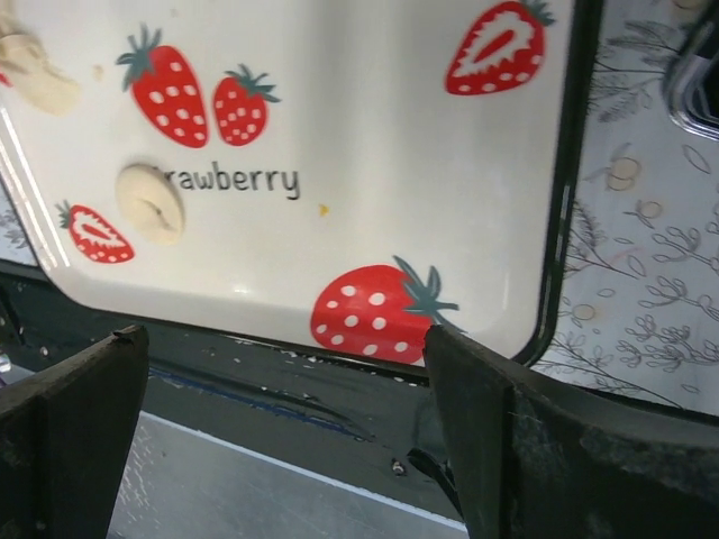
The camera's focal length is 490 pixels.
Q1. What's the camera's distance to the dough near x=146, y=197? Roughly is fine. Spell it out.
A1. three hundred one millimetres

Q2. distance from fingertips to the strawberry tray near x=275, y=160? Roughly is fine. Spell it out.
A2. one hundred twenty-nine millimetres

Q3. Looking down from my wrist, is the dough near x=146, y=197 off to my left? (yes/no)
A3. yes

